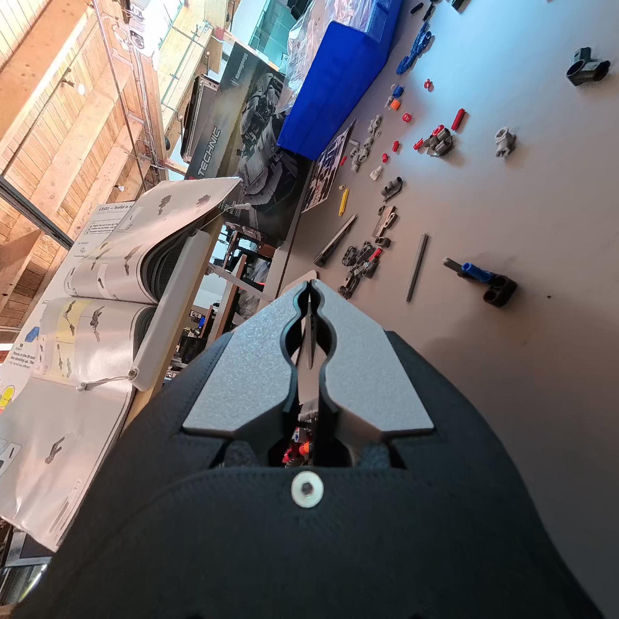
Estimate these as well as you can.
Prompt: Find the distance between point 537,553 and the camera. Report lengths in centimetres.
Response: It's about 4.5 centimetres away.

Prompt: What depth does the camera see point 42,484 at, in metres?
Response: Around 0.275 metres.

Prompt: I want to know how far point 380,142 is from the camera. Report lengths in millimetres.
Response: About 338 millimetres.

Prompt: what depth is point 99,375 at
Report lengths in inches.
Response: Depth: 12.2 inches.

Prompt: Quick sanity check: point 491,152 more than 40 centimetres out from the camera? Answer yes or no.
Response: No

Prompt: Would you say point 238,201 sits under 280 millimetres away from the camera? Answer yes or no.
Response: No

